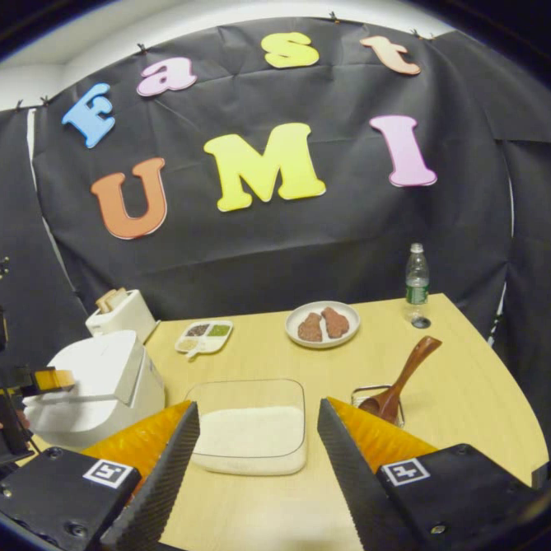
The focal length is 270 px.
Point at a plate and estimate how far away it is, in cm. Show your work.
Position in the image: (314, 307)
Edges: (285, 324), (359, 324)
Apparent span = 359 - 285 = 74 px
Real span ≈ 20.6 cm
Distance from the camera = focal length × real span / apparent span = 270 × 20.6 / 74 = 75.2 cm
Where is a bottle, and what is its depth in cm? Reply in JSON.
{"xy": [416, 282], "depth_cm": 57.3}
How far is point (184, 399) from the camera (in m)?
0.55
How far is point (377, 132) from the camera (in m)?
0.64
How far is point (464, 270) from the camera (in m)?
0.76
